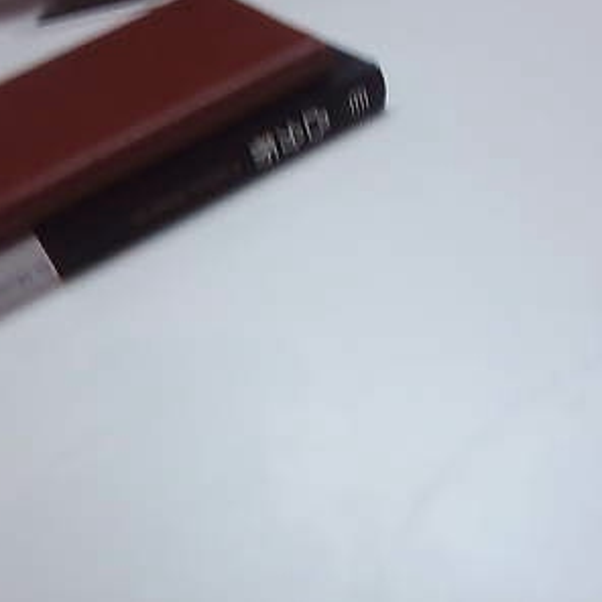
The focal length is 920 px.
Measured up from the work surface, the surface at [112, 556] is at 0.0 centimeters.
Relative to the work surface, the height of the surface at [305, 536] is 0.0 centimeters.
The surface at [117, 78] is 4.4 centimeters above the work surface.
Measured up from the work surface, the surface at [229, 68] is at 4.4 centimeters.
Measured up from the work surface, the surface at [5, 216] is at 3.9 centimeters.
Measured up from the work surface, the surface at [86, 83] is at 4.5 centimeters.
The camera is 22.9 centimeters above the work surface.
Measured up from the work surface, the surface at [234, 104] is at 3.6 centimeters.
